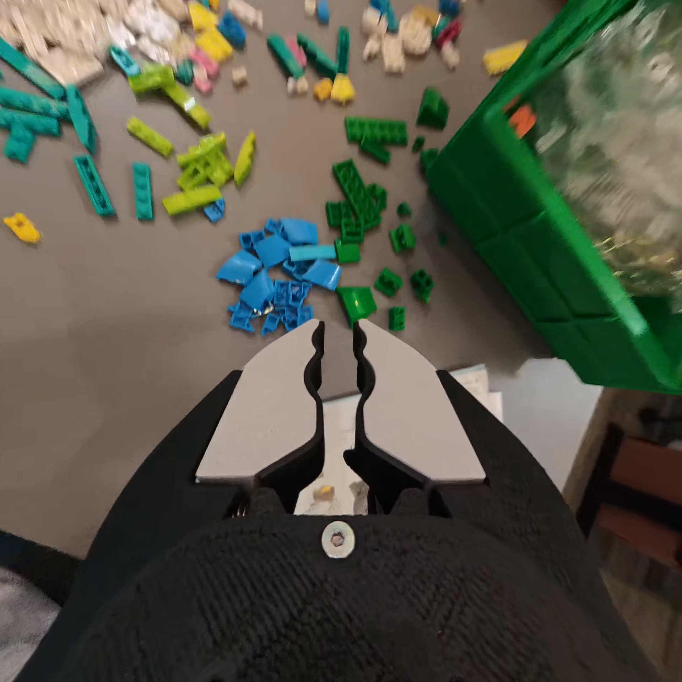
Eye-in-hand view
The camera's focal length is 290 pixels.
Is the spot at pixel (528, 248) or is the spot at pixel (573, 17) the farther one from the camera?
The spot at pixel (528, 248)

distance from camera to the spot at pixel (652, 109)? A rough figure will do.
18 centimeters

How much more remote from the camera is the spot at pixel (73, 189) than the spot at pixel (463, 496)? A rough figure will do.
10 centimeters

